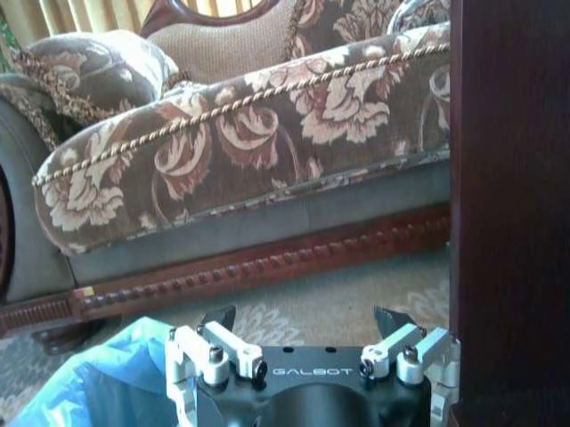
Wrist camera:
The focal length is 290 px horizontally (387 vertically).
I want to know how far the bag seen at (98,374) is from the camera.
14.1 inches.
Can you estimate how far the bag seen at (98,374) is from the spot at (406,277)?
28.5 inches.
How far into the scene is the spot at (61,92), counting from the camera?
28.9 inches.
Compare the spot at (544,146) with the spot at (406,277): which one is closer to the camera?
The spot at (544,146).
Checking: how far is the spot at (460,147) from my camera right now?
13.2 inches.
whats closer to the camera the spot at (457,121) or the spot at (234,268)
The spot at (457,121).
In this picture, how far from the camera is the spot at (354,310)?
29.4 inches.
